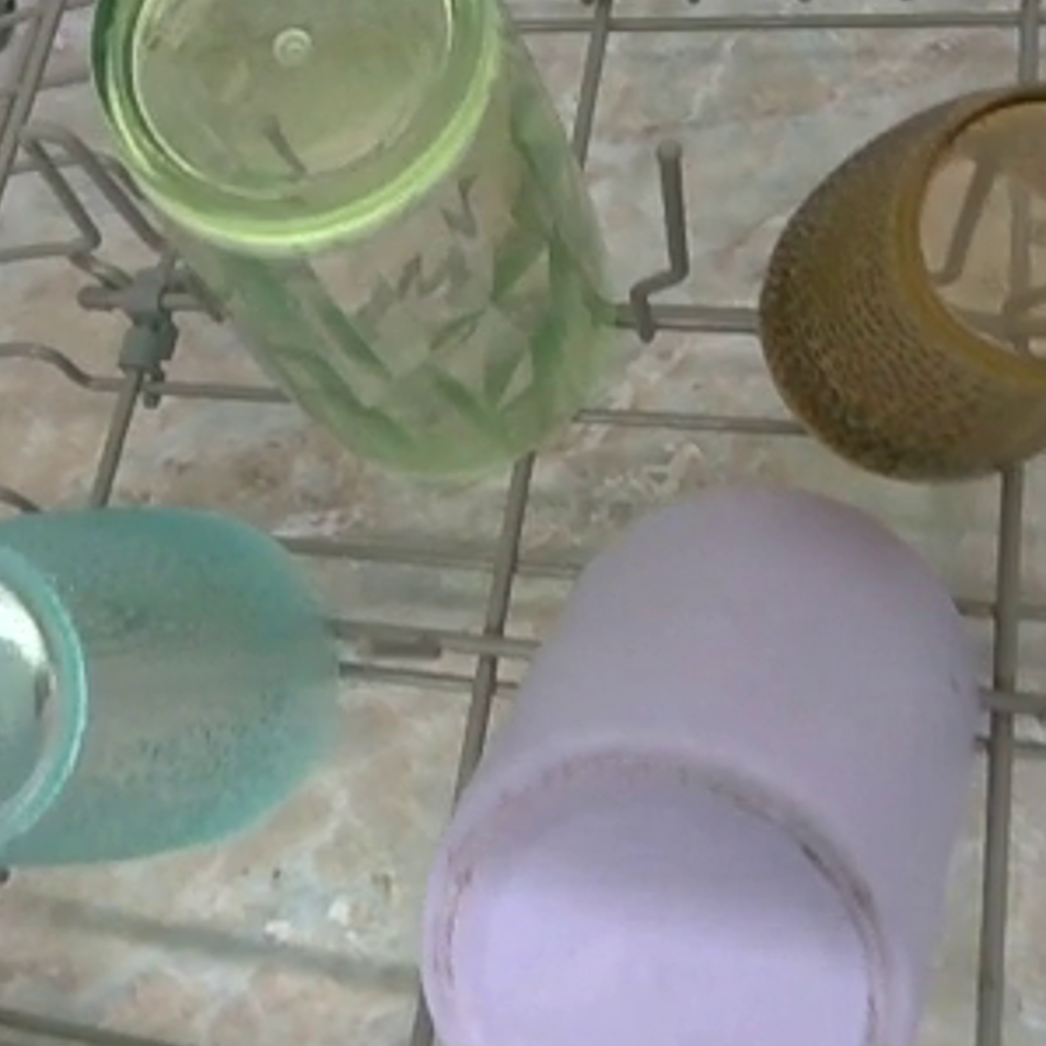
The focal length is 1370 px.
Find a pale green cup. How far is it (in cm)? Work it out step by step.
Pixel: (351, 131)
Opposite edges: (180, 254), (539, 81)
Size in pixels = √((539 − 180)² + (254 − 81)²) = 399 px
Real size ≈ 6.1 cm
Depth = focal length × real size / size in pixels = 1370 × 6.1 / 399 = 20.9 cm
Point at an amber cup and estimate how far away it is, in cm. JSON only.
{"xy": [981, 271], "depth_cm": 22.0}
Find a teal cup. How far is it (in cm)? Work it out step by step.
Pixel: (54, 683)
Opposite edges: (53, 515), (76, 860)
Size in pixels = √((76 − 53)² + (860 − 515)²) = 346 px
Real size ≈ 6.1 cm
Depth = focal length × real size / size in pixels = 1370 × 6.1 / 346 = 24.2 cm
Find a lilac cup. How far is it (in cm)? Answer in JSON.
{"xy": [701, 848], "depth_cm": 15.9}
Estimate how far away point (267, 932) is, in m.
0.329
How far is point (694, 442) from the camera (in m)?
0.355
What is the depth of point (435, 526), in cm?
36.1
